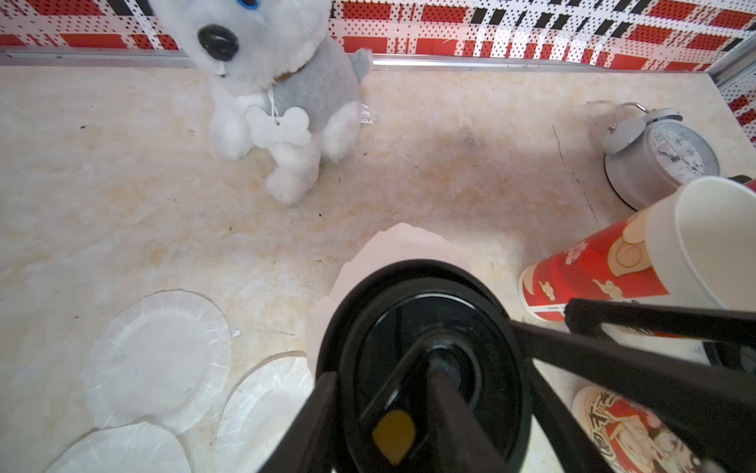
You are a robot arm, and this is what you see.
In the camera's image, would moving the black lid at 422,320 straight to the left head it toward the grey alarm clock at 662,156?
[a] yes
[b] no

b

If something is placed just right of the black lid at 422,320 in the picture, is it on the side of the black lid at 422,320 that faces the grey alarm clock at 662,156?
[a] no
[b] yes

b

